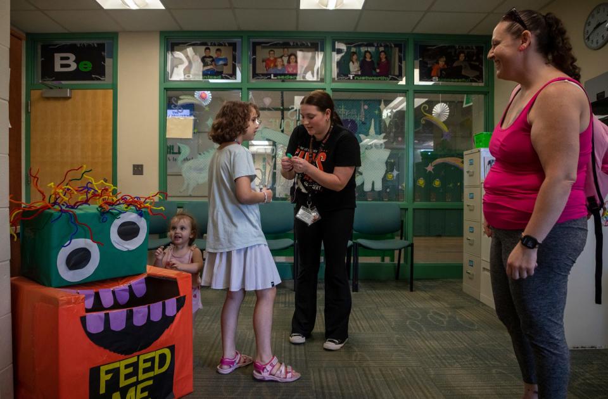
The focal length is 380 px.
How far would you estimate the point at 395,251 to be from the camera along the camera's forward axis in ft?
13.8

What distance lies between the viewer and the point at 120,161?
4051 mm

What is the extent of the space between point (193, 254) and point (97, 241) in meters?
0.97

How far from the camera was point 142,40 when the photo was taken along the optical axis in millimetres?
4043

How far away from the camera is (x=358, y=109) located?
4184 mm

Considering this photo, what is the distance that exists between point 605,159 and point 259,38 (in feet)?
11.9

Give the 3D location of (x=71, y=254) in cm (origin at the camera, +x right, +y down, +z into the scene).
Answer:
(-75, 18, 123)

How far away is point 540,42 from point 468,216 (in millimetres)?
2608

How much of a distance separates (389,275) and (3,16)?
3.73 metres

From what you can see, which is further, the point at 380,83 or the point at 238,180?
the point at 380,83

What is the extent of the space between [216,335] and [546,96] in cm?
216

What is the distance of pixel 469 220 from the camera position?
347cm

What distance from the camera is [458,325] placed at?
2619 mm

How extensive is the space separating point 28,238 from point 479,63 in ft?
14.4

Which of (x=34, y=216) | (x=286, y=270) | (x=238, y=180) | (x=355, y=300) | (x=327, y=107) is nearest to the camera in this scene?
(x=34, y=216)

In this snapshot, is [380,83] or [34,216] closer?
[34,216]

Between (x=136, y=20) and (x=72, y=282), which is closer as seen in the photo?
(x=72, y=282)

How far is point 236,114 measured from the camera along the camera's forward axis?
5.62ft

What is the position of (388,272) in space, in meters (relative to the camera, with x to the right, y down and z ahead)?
(0.91, 0.79, 4.11)

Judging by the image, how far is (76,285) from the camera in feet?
4.27

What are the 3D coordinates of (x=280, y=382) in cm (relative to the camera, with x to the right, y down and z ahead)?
(-11, 85, 178)

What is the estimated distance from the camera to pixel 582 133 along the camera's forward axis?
1.02m

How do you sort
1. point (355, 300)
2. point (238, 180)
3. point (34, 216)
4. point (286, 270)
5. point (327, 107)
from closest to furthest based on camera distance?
1. point (34, 216)
2. point (238, 180)
3. point (327, 107)
4. point (355, 300)
5. point (286, 270)
